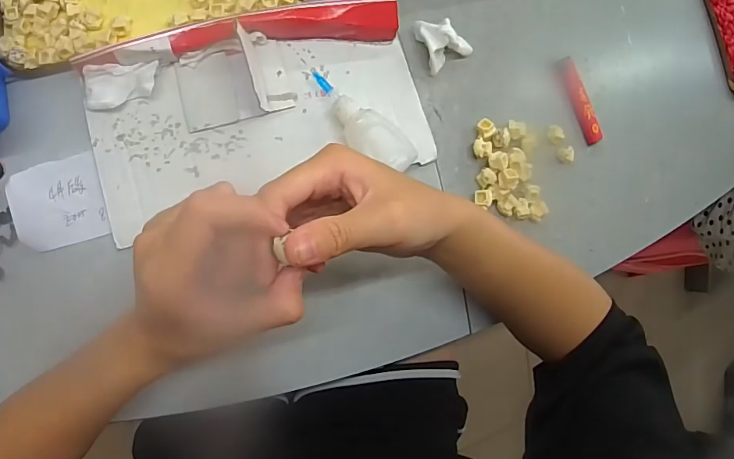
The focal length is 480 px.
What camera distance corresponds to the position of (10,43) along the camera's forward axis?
0.245m

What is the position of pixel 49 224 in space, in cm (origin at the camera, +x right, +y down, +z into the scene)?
(-21.0, 0.4, 27.3)

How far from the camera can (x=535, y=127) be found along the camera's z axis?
1.252 feet

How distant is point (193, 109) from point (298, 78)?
0.077 metres

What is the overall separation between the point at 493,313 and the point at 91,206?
0.967 ft

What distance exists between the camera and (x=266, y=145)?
12.66 inches

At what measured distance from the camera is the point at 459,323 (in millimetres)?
369

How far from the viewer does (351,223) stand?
0.224 metres

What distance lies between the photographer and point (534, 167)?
384mm

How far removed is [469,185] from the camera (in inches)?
14.43

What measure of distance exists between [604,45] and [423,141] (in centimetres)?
23.6

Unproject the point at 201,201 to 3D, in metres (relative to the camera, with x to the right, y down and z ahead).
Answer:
(-0.069, -0.011, 0.193)

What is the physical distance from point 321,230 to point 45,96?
23.0 cm

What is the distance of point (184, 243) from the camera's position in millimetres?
194

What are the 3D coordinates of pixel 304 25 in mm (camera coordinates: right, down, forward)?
(-40, -140, 311)

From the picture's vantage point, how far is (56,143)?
0.927 feet
